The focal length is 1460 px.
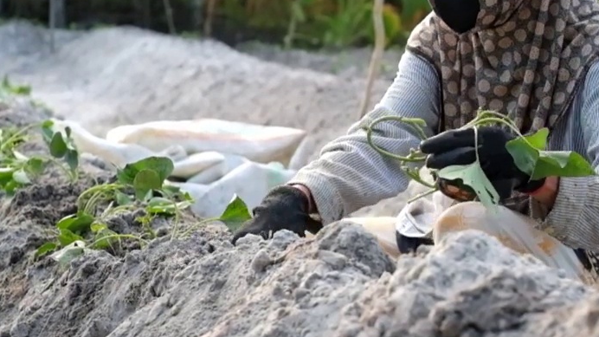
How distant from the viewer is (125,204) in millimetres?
3715

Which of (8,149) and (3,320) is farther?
(8,149)

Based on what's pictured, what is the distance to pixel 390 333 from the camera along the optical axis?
6.42 ft

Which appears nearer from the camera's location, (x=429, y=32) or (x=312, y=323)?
(x=312, y=323)

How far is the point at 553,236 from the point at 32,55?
10415 millimetres

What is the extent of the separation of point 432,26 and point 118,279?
978 mm

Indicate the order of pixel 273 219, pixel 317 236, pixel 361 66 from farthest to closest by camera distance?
pixel 361 66 > pixel 273 219 > pixel 317 236

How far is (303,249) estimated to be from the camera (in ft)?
8.31

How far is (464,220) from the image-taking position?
3048 millimetres

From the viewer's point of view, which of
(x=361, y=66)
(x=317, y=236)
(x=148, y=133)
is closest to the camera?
(x=317, y=236)

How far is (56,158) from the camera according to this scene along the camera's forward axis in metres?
4.30

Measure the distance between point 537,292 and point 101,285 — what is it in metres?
1.37

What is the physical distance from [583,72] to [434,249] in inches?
44.3

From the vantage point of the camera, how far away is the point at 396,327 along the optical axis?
6.43ft

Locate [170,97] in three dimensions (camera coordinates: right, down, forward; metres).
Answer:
(-0.86, -0.47, 9.83)

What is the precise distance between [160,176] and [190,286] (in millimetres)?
998

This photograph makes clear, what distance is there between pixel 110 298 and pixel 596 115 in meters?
1.08

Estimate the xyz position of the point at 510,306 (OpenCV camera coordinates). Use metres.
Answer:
(0.28, 0.18, 1.90)

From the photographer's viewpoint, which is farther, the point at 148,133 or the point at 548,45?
the point at 148,133

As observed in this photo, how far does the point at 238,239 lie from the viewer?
9.69 ft

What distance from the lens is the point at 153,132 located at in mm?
5598

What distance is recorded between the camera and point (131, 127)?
5.79 m

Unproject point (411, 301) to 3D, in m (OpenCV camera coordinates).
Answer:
(0.15, 0.18, 1.98)
